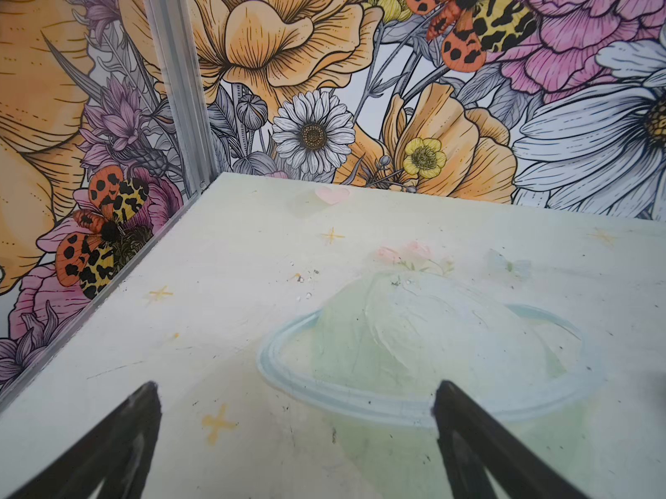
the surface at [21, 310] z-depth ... 224 mm.
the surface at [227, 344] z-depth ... 228 mm.
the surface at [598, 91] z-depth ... 358 mm.
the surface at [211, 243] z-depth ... 317 mm.
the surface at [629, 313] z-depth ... 292 mm.
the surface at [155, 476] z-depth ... 161 mm.
